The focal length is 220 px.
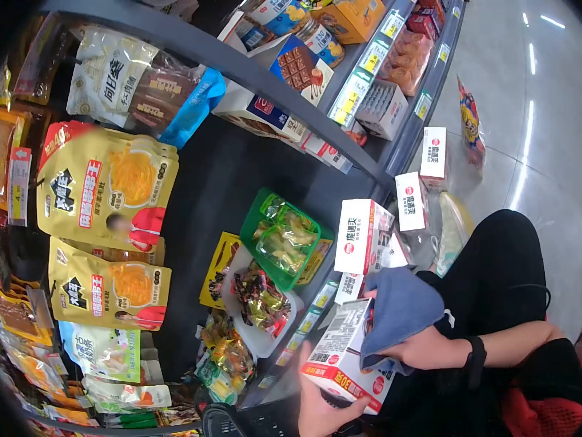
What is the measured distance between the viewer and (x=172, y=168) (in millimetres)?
309

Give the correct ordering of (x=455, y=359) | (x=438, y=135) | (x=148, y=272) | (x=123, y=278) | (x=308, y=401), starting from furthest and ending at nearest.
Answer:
1. (x=438, y=135)
2. (x=148, y=272)
3. (x=123, y=278)
4. (x=308, y=401)
5. (x=455, y=359)

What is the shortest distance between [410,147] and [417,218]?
0.784ft

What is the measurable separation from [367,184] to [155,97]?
517mm

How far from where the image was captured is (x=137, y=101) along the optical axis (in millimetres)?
231

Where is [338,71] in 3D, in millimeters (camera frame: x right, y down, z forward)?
(87, -285, 356)

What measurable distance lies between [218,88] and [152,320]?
0.465m

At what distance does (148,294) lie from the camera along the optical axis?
1.172 ft

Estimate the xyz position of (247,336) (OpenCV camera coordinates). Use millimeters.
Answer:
(-151, 396, 667)

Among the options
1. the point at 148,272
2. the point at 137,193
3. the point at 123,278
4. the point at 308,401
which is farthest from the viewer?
the point at 148,272

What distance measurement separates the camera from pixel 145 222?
30.8 cm

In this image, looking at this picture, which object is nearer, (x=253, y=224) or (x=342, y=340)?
(x=342, y=340)

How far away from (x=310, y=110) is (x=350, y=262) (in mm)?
263

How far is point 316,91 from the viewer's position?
0.360 metres

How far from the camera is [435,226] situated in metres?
0.522

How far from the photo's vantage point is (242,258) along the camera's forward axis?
0.789 metres

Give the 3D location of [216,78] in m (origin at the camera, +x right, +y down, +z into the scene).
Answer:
(-0.097, -0.176, 0.232)

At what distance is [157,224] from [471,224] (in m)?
0.681

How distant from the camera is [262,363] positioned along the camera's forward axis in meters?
0.700

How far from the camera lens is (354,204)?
1.320 ft

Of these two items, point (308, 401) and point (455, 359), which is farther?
point (308, 401)

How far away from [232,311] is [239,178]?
1.560ft

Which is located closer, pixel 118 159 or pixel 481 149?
pixel 118 159
